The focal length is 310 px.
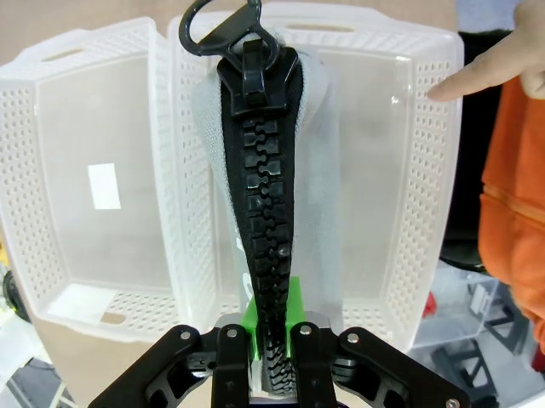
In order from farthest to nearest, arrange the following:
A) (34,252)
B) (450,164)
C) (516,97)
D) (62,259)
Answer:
1. (62,259)
2. (34,252)
3. (516,97)
4. (450,164)

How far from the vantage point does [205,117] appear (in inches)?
4.77

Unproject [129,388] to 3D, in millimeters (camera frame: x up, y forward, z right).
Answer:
(-52, 72, -42)

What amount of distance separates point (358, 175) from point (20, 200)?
0.370m

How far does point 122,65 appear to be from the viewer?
255 mm

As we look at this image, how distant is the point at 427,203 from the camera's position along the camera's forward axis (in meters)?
0.244

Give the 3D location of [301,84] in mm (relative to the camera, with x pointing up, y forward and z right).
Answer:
(49, 114, 10)

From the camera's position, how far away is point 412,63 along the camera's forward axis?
23.9 cm

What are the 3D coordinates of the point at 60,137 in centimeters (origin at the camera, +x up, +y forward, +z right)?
(8.2, 28.1, -24.1)

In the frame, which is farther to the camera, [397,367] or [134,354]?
[134,354]

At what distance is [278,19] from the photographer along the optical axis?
0.598ft

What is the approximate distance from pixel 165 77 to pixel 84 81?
0.461 ft

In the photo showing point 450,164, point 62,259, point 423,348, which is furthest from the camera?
point 423,348

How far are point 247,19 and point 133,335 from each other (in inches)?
11.66

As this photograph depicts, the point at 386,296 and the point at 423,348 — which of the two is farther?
the point at 423,348

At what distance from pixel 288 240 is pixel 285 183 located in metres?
0.021

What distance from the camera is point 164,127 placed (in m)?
0.212

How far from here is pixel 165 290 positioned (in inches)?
13.06

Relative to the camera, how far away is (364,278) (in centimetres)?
31.4

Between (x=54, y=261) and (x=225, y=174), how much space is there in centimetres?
34.0

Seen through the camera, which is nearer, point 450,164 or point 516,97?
point 450,164

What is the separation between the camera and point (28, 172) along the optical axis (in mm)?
275

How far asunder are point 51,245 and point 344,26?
0.393 m
